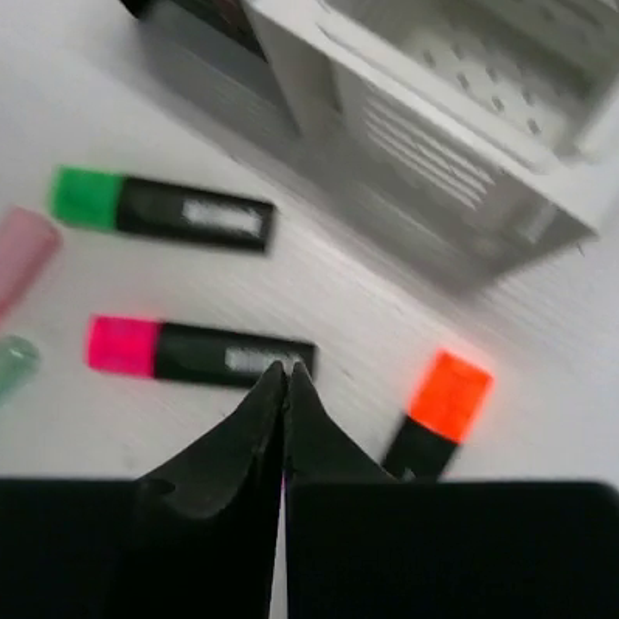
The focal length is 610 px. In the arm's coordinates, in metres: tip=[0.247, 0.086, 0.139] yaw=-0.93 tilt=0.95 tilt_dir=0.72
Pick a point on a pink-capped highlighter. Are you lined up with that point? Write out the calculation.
Pink-capped highlighter: pixel (196, 352)
Going straight down, the gripper lands at: (330, 358)
Offset right in the picture ≈ -0.059 m
Offset up in the picture ≈ 0.003 m
Picture right, in the arm's axes = (cos(yaw), sin(yaw)) = (cos(-0.93), sin(-0.93)) = (0.598, -0.802)
Picture up, in the arm's axes = (-sin(yaw), cos(yaw)) = (0.802, 0.598)
Move = offset right × picture right + offset up × picture up = -0.059 × (0.598, -0.802) + 0.003 × (0.802, 0.598) = (-0.033, 0.049) m
New position = tip + move = (0.247, 0.086) + (-0.033, 0.049) = (0.214, 0.135) m
Length of the move = √((-0.033)² + 0.049²) = 0.059 m
Lined up (within 0.02 m)? 0.059 ≥ 0.02, so no
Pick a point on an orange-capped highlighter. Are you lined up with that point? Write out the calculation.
Orange-capped highlighter: pixel (436, 411)
Going straight down, the gripper lands at: (330, 358)
Offset right in the picture ≈ 0.047 m
Offset up in the picture ≈ -0.022 m
Picture right, in the arm's axes = (cos(yaw), sin(yaw)) = (cos(-0.93), sin(-0.93)) = (0.598, -0.802)
Picture up, in the arm's axes = (-sin(yaw), cos(yaw)) = (0.802, 0.598)
Move = offset right × picture right + offset up × picture up = 0.047 × (0.598, -0.802) + (-0.022) × (0.802, 0.598) = (0.010, -0.051) m
New position = tip + move = (0.247, 0.086) + (0.010, -0.051) = (0.257, 0.035) m
Length of the move = √(0.010² + (-0.051)²) = 0.052 m
Lined up (within 0.02 m)? 0.052 ≥ 0.02, so no
